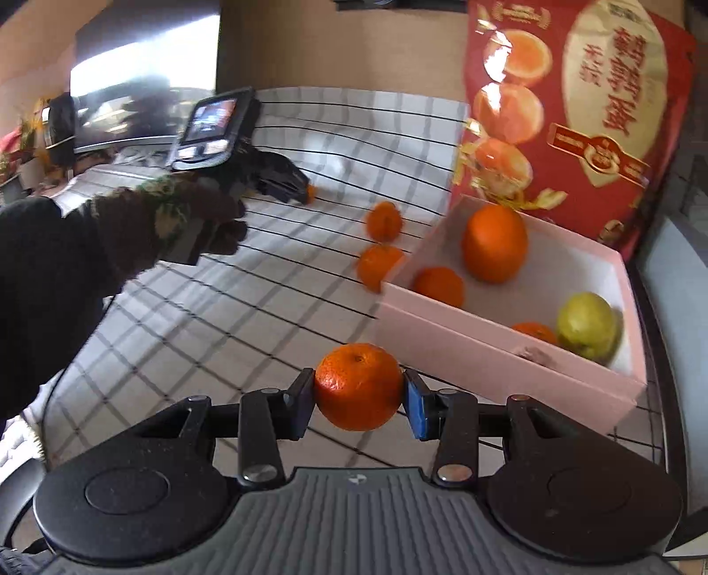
The range from the camera to the pink cardboard box @ column 509, row 367 is 197 mm.
When the round orange mandarin @ column 357, row 386 and pixel column 263, row 65 are compared by camera distance, the farther is pixel column 263, row 65.
The distance of pixel column 506, row 307 from the round orange mandarin @ column 357, row 386 is about 238 mm.
Between pixel column 462, row 215 and pixel column 356, row 90, the one that lies farther from the camera is pixel column 356, row 90.
In camera coordinates, pixel column 506, row 307 has a depth of 301 mm.
The z-distance from the camera to pixel column 580, row 310 is 226 mm.
The camera is separated from pixel column 553, row 254 by 319 mm.
